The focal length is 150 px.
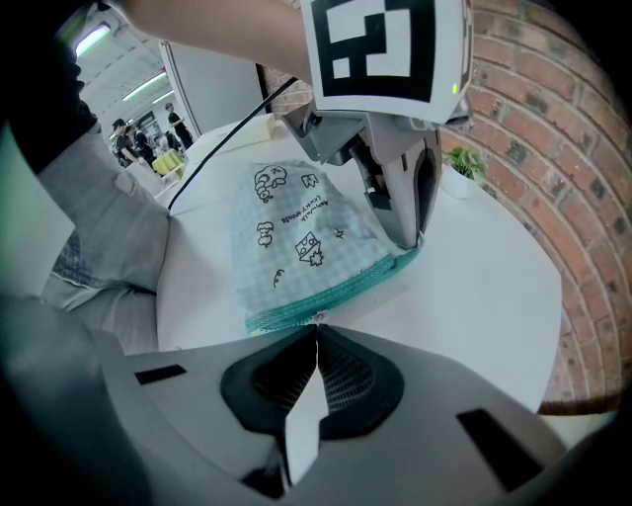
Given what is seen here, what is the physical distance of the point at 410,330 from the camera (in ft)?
0.350

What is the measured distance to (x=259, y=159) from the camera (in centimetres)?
32.2

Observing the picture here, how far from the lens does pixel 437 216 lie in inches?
6.83

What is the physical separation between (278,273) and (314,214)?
0.063 metres

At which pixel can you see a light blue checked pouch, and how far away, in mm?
(297,232), 140 mm

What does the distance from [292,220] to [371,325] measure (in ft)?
0.392

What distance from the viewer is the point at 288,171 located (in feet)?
0.479

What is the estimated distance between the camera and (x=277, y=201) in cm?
13.9

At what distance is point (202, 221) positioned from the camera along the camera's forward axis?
211 millimetres

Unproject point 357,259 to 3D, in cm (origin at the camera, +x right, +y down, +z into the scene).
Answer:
(3.4, 0.6, 12.3)

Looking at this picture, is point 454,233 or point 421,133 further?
point 454,233

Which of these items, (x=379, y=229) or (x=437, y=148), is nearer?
(x=437, y=148)

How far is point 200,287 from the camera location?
14.8 cm

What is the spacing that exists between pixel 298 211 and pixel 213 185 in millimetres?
270

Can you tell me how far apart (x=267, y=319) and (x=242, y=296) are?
3.2cm

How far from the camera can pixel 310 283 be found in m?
0.122

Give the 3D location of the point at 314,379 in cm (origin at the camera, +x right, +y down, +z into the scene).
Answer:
(-0.2, 10.8, 10.5)

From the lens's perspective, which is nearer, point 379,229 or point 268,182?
point 268,182
